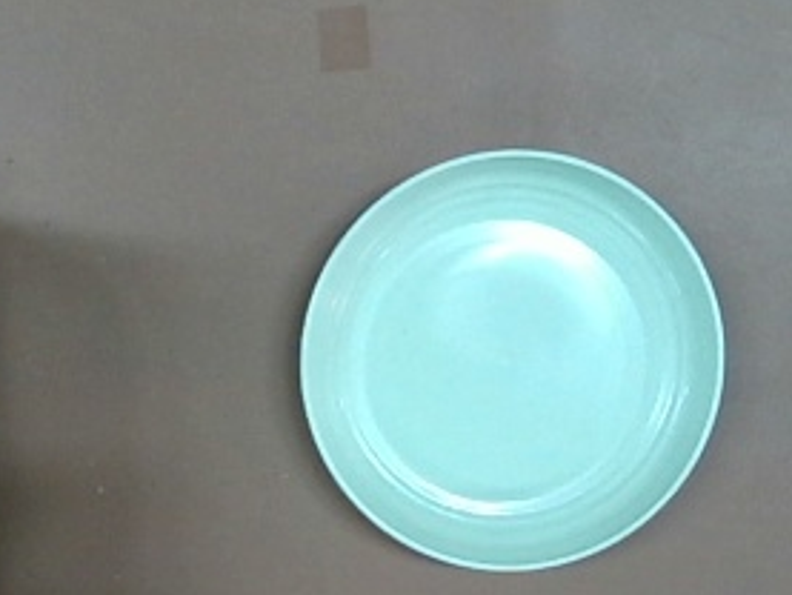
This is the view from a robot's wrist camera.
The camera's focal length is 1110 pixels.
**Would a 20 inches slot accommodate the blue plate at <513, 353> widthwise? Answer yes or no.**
Yes.

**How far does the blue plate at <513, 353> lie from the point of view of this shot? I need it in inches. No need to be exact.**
21

